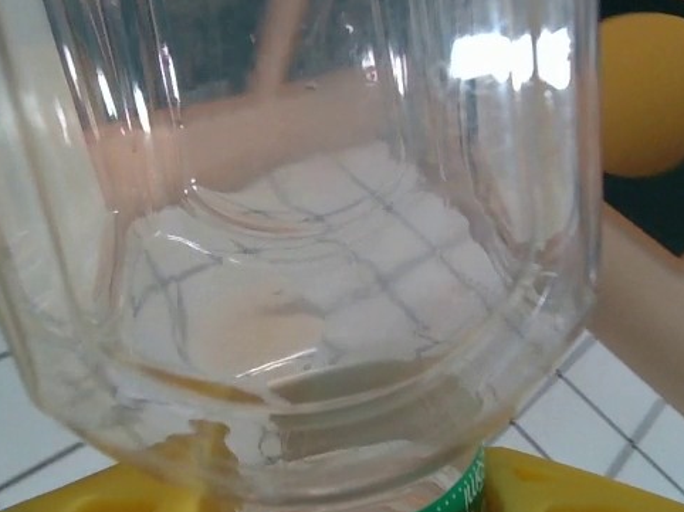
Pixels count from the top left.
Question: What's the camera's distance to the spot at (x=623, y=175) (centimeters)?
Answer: 64.9 cm

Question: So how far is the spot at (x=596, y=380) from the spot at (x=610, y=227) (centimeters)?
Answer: 18.8 cm

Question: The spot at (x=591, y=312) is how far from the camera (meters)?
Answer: 0.729 m

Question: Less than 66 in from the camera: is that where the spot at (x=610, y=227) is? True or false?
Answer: true

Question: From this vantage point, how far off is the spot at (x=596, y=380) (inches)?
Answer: 24.4 in

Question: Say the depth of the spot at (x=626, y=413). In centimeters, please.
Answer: 60.1 cm

